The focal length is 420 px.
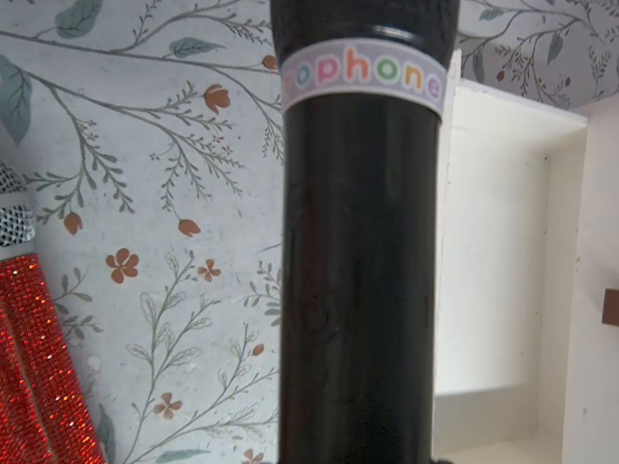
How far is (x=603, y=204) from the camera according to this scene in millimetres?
256

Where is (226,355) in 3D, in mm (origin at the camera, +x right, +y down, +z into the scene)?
(-49, 70, 262)

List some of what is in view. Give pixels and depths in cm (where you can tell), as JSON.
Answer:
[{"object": "open white drawer", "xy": [502, 263], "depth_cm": 32.2}, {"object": "black microphone", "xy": [364, 263]}]

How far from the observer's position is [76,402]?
222 millimetres

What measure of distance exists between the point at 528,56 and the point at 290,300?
34.5 cm

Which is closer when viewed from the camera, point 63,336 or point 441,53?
point 441,53

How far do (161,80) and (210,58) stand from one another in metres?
0.030

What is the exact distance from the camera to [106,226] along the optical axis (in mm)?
244

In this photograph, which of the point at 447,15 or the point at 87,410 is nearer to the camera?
the point at 447,15

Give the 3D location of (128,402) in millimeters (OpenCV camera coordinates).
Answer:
(-98, 89, 247)

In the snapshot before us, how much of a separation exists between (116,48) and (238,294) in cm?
14.2

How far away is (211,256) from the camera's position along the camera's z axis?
0.260m

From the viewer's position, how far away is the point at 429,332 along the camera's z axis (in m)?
0.077

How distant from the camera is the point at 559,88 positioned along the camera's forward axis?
0.342m

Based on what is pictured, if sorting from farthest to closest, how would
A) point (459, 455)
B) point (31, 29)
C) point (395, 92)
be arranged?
1. point (459, 455)
2. point (31, 29)
3. point (395, 92)

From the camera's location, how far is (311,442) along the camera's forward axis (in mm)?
75

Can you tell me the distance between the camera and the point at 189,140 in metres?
0.257
